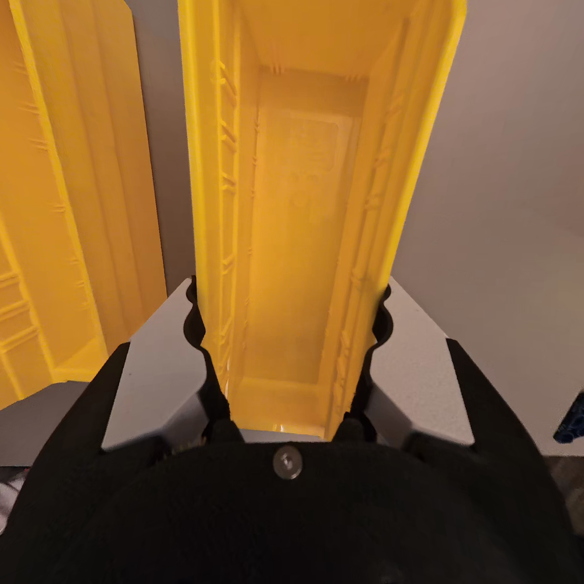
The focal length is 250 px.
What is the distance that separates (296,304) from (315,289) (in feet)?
0.07

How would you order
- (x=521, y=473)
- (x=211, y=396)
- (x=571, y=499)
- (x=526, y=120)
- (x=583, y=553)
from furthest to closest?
1. (x=571, y=499)
2. (x=583, y=553)
3. (x=526, y=120)
4. (x=211, y=396)
5. (x=521, y=473)

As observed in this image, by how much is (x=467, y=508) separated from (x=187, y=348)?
0.259 ft

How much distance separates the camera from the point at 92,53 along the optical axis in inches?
4.99

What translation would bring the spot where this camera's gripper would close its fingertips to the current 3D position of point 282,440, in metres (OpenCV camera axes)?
(-0.012, 0.217, 0.182)

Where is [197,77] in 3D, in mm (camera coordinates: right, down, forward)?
(-37, -85, 97)

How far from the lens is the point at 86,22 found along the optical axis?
0.12 meters

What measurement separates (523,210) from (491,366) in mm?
169

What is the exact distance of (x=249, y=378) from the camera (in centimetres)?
24.0

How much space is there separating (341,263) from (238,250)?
0.261 ft

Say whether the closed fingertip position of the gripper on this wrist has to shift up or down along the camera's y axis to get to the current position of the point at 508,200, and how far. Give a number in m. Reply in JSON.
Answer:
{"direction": "up", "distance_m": 0.065}

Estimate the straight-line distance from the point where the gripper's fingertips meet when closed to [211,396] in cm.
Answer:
9.4

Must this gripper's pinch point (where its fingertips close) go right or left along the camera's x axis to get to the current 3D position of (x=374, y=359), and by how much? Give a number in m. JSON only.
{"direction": "right", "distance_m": 0.028}

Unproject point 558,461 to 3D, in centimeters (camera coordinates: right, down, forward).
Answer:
(151.6, 96.6, 139.3)

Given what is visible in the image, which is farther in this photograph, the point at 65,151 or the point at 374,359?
the point at 65,151

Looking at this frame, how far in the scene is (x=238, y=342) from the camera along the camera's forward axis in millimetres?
209

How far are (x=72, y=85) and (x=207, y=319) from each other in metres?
0.13

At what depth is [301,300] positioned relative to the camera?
0.732ft

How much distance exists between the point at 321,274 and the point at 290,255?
0.105 ft

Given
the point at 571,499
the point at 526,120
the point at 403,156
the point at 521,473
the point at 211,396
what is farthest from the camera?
the point at 571,499

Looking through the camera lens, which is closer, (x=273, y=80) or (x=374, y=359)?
(x=374, y=359)

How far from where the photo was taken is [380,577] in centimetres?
3.7

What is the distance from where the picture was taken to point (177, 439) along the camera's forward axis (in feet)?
0.21

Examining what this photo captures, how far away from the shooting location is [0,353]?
178 millimetres

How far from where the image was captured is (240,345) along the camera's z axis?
214 mm

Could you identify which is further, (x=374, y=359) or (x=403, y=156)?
(x=403, y=156)

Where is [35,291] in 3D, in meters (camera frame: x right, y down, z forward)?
(-0.203, 0.000, 0.194)
